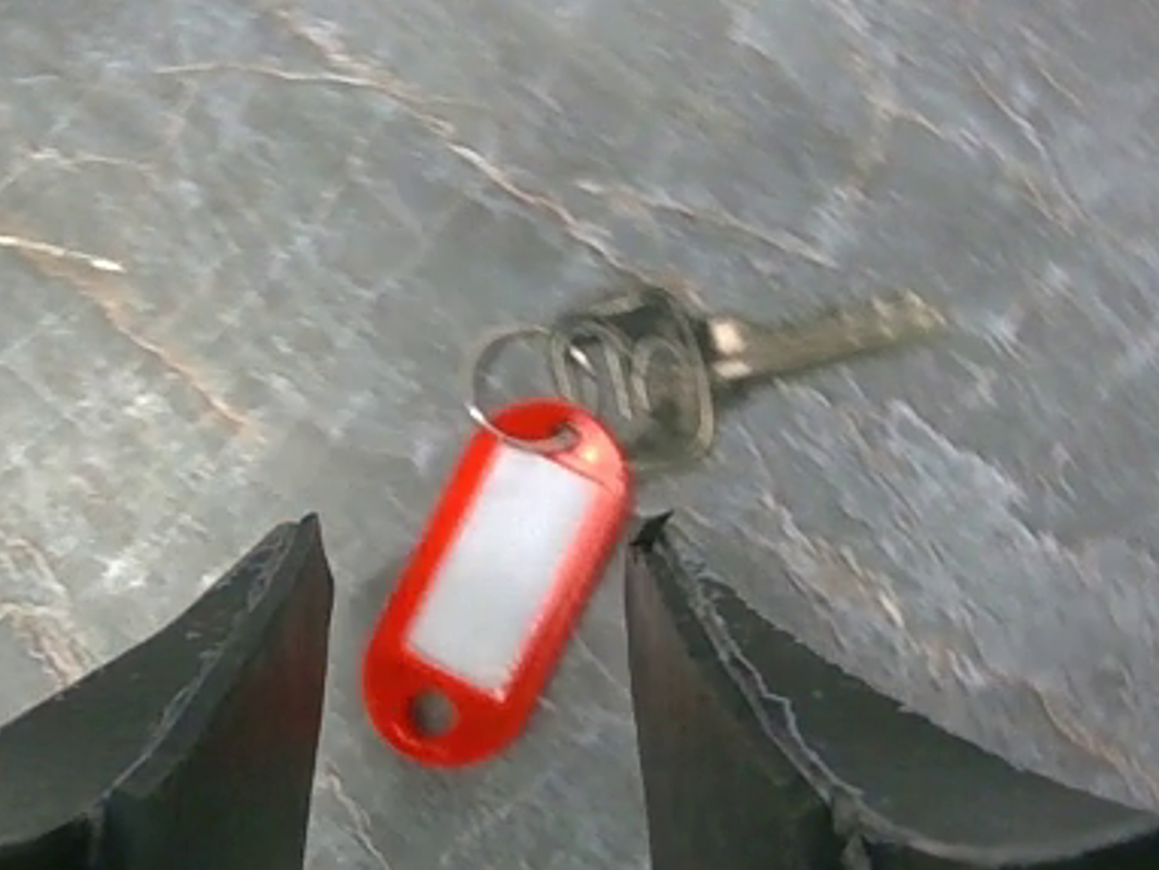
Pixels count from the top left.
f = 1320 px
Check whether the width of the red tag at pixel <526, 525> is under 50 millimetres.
Yes

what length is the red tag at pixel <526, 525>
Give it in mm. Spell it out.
Forty-eight millimetres

